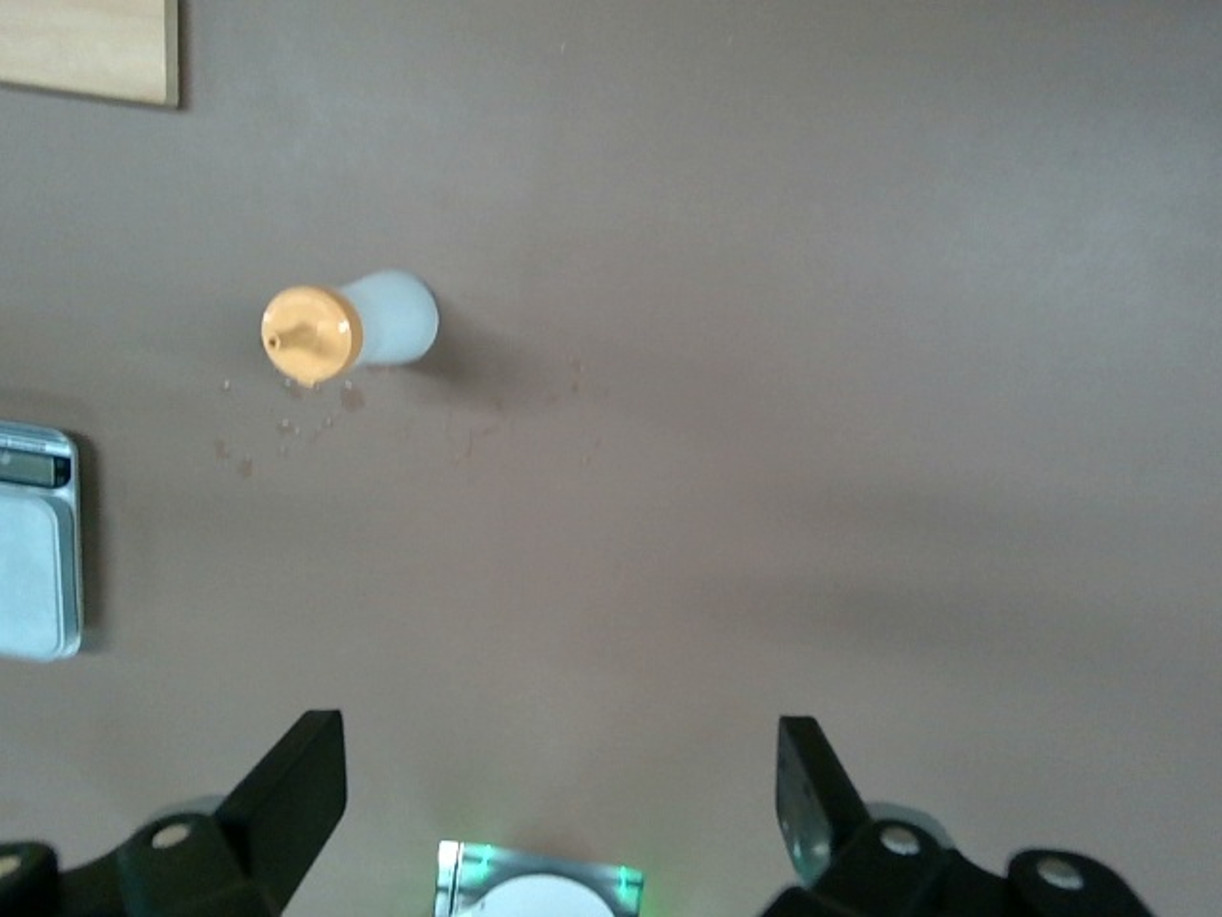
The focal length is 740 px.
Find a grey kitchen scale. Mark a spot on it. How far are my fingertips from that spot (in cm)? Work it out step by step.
Where the fingertips would meet: at (567, 731), depth ≈ 16.4 cm
Grey kitchen scale: at (41, 469), depth ≈ 59.4 cm
Forward = object depth − fingertip depth = 59.4 − 16.4 = 43.0 cm
Right of the fingertips ≈ -45.6 cm
Down from the fingertips ≈ -5.4 cm
Distance = √(forward² + right² + down²) = √(43.0² + (-45.6)² + (-5.4)²) = 62.9 cm
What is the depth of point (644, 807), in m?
0.679
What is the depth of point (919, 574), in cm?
61.4
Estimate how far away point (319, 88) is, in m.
0.537
